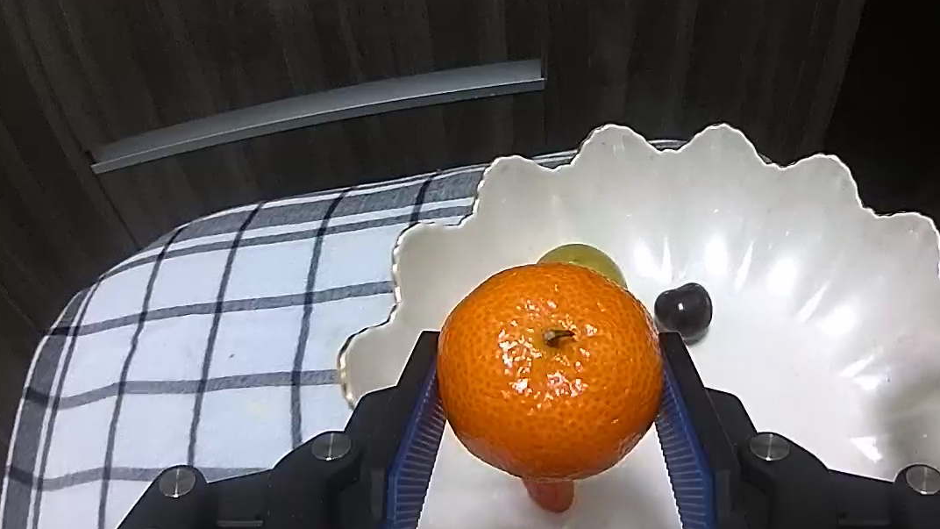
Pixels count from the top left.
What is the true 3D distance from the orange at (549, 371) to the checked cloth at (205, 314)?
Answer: 0.279 m
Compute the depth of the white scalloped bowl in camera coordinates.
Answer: 0.233 m
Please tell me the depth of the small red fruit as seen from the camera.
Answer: 0.192 m
